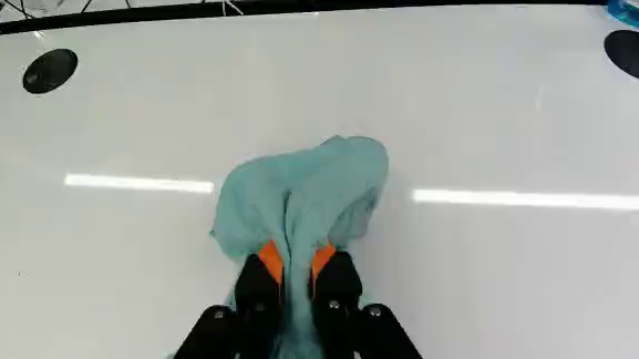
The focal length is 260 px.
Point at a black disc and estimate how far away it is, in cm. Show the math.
Pixel: (57, 64)
Opposite edges: (25, 86), (75, 56)
Apparent span = √((75 - 25)² + (86 - 56)²) = 58 px
Real span ≈ 8.8 cm
Distance from the camera = focal length · real span / apparent span = 260 · 8.8 / 58 = 39.4 cm
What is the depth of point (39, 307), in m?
0.270
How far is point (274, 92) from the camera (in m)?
0.347
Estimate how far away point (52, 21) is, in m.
0.447
